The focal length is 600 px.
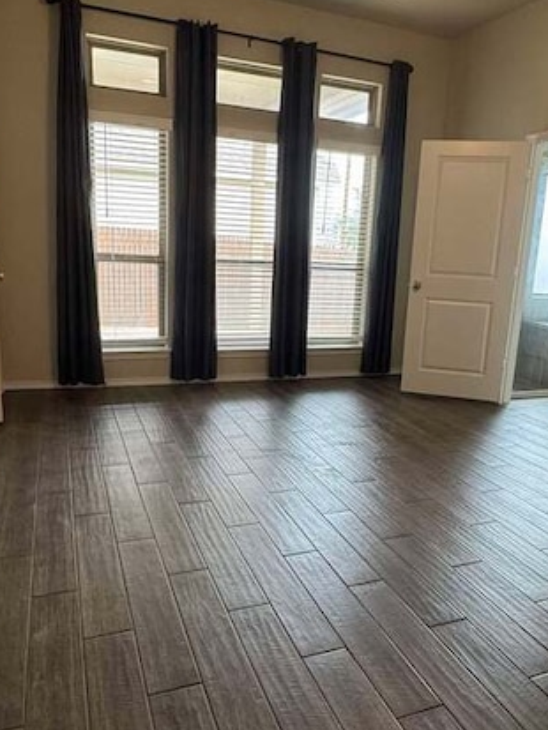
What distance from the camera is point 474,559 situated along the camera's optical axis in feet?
7.99

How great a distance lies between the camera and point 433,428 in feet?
13.8

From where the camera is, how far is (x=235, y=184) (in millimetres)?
5085

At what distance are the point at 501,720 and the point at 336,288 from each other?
4.36 metres

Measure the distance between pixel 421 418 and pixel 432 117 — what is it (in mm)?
2917

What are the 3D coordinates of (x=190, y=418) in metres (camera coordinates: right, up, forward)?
(-0.56, -0.38, 4.22)

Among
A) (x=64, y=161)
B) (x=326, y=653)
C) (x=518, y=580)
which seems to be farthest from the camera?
(x=64, y=161)

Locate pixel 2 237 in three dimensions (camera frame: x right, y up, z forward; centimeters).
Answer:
(-196, 92, 464)

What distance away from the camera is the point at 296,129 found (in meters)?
5.03

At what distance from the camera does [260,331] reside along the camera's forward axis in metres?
5.42

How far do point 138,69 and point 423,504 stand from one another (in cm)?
393

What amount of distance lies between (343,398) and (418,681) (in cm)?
325

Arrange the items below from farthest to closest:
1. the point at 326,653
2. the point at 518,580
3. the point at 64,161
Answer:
the point at 64,161 → the point at 518,580 → the point at 326,653

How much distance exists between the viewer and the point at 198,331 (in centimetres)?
508

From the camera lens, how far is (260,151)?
511 centimetres

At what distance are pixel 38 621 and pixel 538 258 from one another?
4931mm

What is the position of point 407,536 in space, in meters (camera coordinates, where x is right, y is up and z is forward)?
(0.60, -0.77, 2.62)

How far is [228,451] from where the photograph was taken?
3.58 metres

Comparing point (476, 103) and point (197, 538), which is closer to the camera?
point (197, 538)

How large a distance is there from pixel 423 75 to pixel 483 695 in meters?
5.25

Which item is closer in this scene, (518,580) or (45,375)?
(518,580)

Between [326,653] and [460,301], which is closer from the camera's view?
[326,653]

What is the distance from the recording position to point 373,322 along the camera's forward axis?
18.6ft
